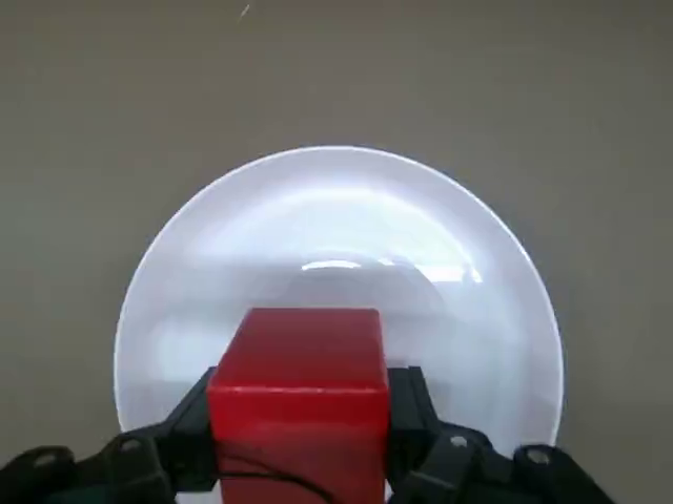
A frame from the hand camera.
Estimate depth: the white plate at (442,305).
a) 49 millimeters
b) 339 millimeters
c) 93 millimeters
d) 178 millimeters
d

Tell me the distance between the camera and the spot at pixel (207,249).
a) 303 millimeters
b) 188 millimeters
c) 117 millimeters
b

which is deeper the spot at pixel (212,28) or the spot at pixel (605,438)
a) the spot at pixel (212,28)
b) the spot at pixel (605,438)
a

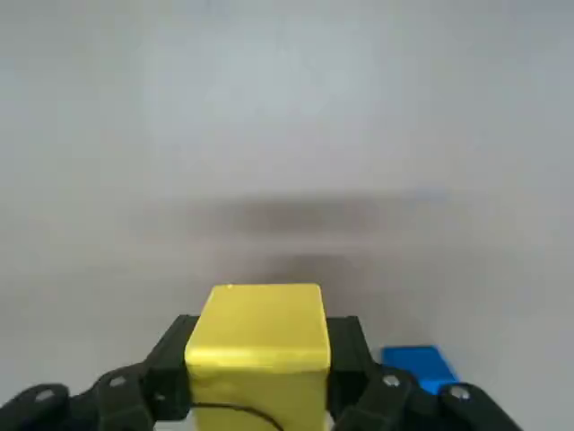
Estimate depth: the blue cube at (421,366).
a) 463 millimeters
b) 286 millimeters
b

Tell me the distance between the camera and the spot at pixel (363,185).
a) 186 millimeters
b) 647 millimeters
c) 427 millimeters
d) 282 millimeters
d

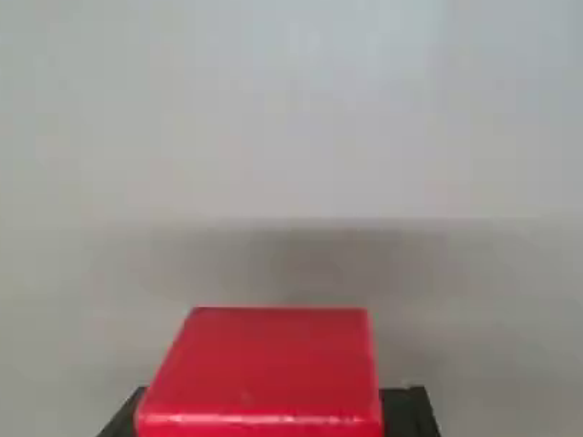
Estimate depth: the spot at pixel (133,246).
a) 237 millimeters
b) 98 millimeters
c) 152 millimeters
a

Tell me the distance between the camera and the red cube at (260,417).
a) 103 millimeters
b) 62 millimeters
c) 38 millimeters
a

